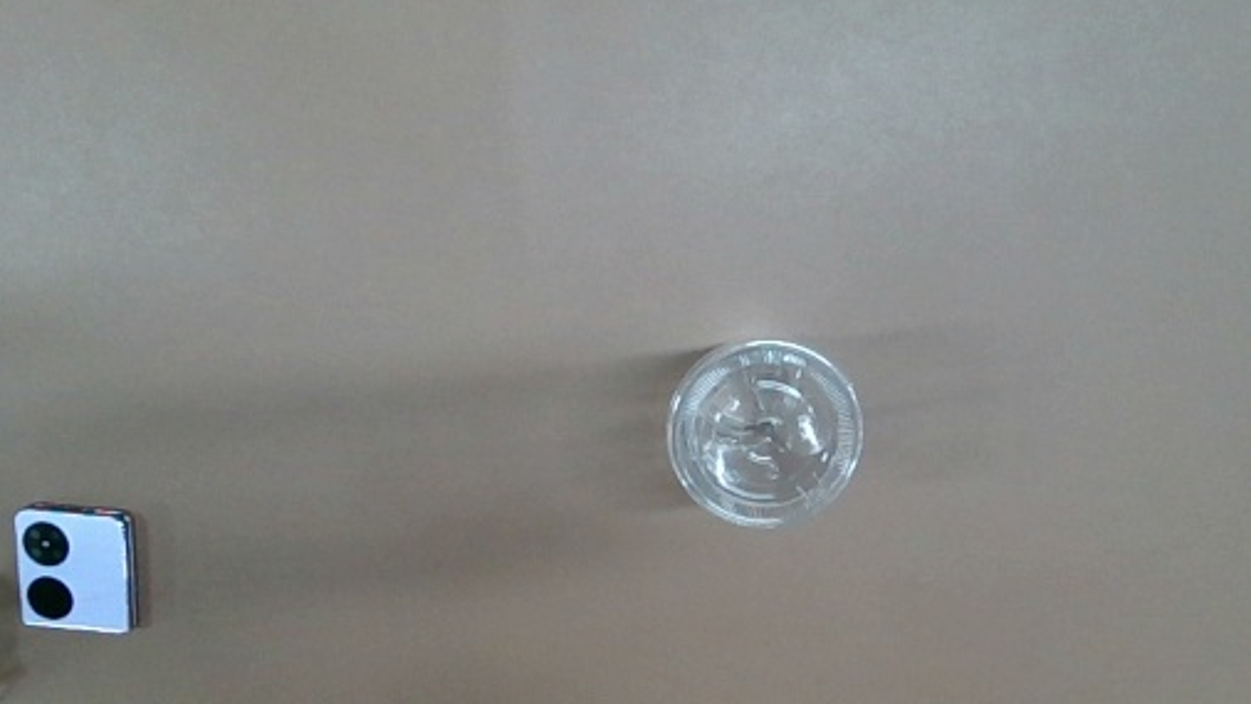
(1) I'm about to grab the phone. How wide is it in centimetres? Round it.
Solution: 8
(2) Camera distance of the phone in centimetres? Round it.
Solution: 64
